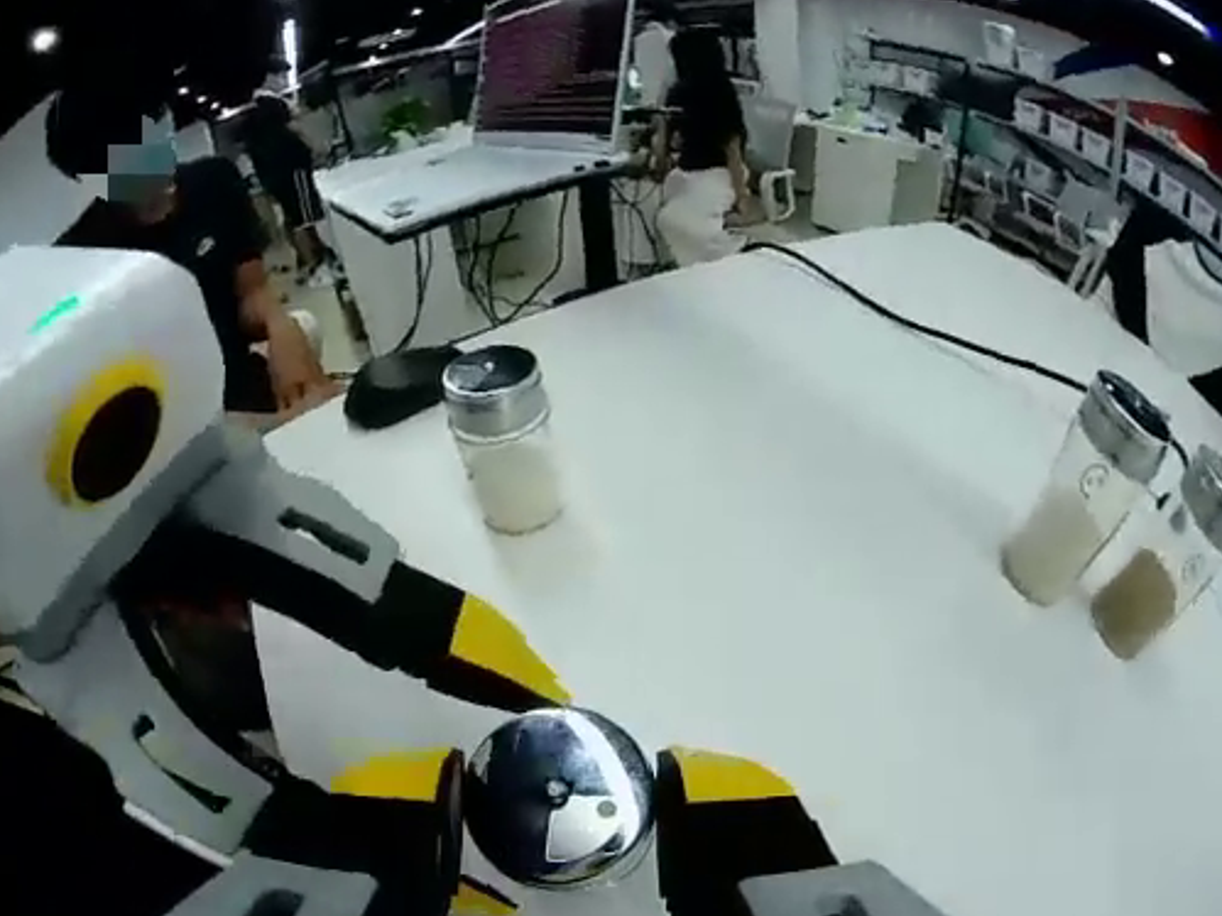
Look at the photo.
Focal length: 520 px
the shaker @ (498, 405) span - 0.09 m.
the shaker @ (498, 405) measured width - 0.04 m.
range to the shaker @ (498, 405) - 0.21 m.
